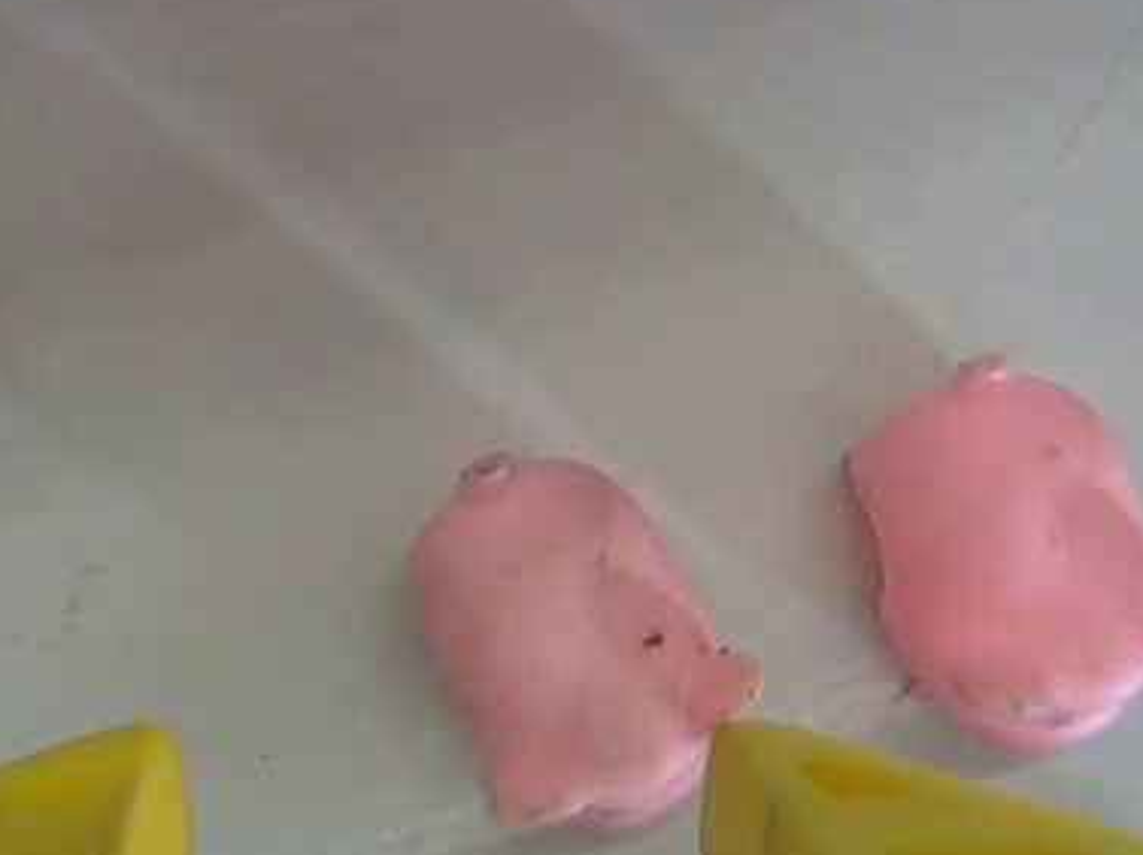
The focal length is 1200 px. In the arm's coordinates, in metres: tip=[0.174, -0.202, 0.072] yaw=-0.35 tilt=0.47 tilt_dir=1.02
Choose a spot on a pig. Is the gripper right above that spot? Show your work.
Pig: pixel (589, 677)
Where the gripper would land: (399, 623)
Gap right in the image: about 0.018 m
Gap up in the image: about -0.001 m
Image right, in the arm's axes = (cos(yaw), sin(yaw)) = (cos(-0.35), sin(-0.35)) = (0.939, -0.343)
Image up, in the arm's axes = (-sin(yaw), cos(yaw)) = (0.343, 0.939)
Move = gap right * image right + gap up * image up = 0.018 * (0.939, -0.343) + (-0.001) * (0.343, 0.939) = (0.017, -0.007) m
Goal = tip + move = (0.174, -0.202) + (0.017, -0.007) = (0.191, -0.209) m
Distance to move = sqrt(0.017^2 + (-0.007)^2) = 0.018 m
Lined up (within 0.02 m)? 0.018 < 0.02, so yes
